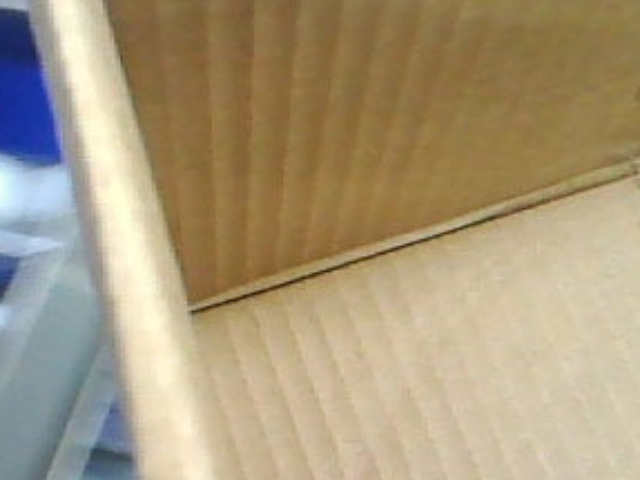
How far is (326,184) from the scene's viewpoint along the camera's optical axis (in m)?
0.272

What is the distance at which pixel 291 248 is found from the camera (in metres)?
0.291

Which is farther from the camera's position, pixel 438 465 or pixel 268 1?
pixel 438 465

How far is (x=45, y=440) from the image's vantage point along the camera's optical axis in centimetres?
38.8

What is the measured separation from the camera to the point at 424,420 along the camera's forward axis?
0.970 feet

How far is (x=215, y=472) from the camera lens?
0.093 meters

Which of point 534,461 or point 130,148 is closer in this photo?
point 130,148

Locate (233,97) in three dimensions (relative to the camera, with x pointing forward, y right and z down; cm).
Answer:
(22.3, -1.8, -2.9)

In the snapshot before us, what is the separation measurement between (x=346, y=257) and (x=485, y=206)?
0.149 feet

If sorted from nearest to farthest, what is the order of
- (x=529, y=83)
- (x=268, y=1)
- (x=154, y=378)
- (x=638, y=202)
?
(x=154, y=378) → (x=268, y=1) → (x=529, y=83) → (x=638, y=202)

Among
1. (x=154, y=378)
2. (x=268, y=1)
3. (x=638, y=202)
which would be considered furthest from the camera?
(x=638, y=202)

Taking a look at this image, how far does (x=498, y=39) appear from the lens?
0.249 meters

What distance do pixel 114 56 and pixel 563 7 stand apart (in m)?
0.162

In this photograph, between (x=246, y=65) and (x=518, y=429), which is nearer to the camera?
(x=246, y=65)

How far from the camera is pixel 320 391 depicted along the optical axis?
11.99 inches

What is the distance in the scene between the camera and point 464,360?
0.996ft

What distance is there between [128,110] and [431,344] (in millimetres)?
211

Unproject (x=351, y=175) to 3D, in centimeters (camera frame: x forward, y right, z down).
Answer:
(27.5, 0.8, -1.6)

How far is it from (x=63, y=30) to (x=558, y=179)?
245mm

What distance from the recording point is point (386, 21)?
22.4 cm

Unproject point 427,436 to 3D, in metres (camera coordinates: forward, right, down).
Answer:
(0.294, 0.028, 0.052)

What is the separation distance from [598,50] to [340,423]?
117mm

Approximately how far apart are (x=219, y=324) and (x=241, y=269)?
2.2 cm
